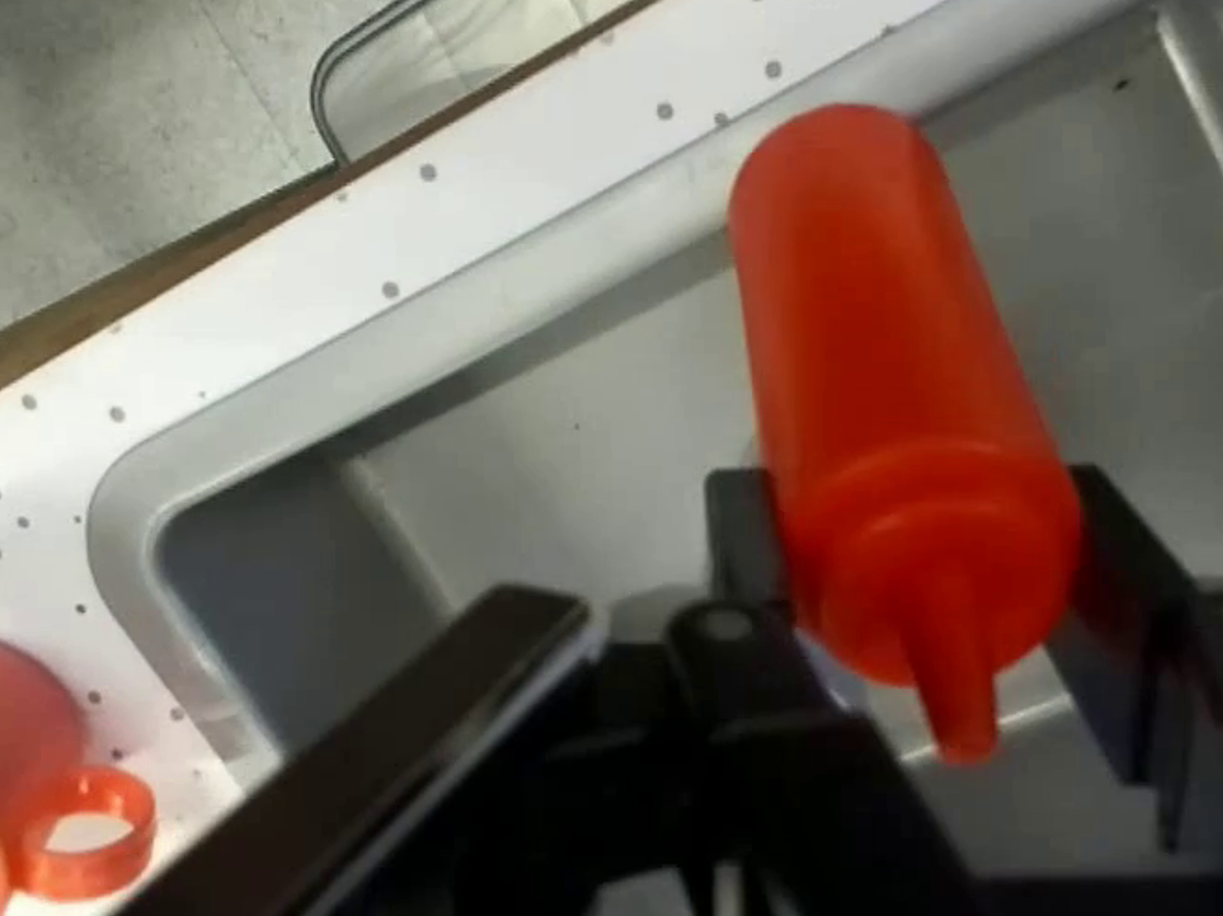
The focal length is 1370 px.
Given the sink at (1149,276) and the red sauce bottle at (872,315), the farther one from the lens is the sink.
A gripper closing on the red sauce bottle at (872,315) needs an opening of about 3.2 centimetres.
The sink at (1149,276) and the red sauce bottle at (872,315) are 14.3 centimetres apart.
